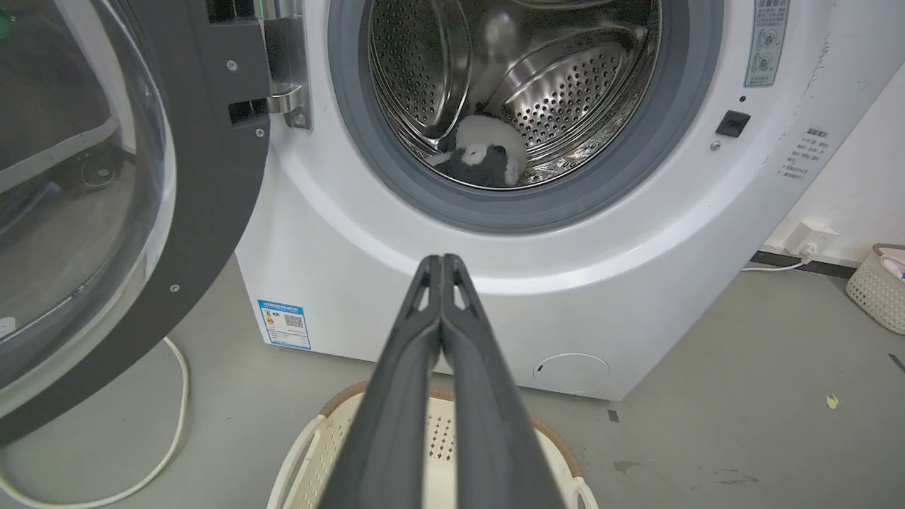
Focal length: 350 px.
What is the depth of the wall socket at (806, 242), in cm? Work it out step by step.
Real span ≈ 10.2 cm
Opposite edges: (796, 255), (822, 225)
Span in pixels = √((822 − 796)² + (255 − 225)²) = 40 px
Distance = focal length × real span ÷ span in pixels = 350 × 10.2 ÷ 40 = 89.2 cm
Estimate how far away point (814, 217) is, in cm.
89.2
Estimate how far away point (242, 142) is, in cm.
28.9
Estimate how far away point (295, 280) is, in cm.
46.6
